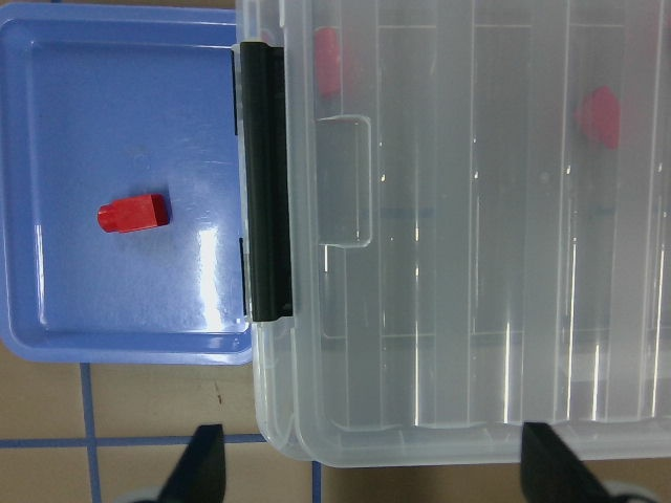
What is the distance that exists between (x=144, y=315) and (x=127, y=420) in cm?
11.6

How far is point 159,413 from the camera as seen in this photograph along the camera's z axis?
0.509 meters

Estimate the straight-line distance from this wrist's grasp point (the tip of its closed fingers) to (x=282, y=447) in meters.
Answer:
0.190

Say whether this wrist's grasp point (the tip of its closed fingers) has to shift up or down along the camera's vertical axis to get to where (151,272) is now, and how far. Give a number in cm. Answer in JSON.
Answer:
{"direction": "up", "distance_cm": 3.6}

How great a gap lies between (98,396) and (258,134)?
0.361m

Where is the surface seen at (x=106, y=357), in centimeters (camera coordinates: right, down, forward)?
(-22.9, 10.5, 47.5)

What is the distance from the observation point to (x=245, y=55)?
0.299m

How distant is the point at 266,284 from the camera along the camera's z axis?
316 millimetres

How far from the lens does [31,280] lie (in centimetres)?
48.0

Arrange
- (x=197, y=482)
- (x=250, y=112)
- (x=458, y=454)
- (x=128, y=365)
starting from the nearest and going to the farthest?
(x=197, y=482) < (x=250, y=112) < (x=458, y=454) < (x=128, y=365)

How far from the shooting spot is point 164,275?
489 millimetres

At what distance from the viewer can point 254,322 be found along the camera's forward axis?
1.052 feet

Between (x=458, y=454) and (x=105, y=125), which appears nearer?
(x=458, y=454)

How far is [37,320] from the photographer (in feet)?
1.592

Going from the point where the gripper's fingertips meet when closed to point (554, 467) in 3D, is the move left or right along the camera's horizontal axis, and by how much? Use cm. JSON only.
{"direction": "right", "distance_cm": 4.2}

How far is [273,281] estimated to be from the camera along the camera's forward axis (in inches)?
12.50

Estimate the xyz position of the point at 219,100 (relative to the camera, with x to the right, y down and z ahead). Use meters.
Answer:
(-0.116, -0.146, 0.469)

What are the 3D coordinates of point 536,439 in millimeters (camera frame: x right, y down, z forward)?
(54, 52, 134)

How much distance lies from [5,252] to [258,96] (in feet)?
1.053

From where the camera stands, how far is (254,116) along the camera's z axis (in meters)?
0.304

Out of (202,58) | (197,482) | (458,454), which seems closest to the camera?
(197,482)

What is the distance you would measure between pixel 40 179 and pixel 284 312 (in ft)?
1.036

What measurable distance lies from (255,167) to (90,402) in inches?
14.01

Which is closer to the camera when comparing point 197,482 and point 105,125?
point 197,482

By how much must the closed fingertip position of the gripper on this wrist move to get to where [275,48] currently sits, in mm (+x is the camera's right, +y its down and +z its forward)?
(-53, -186, 146)

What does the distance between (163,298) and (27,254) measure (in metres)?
0.136

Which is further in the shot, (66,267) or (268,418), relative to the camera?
(66,267)
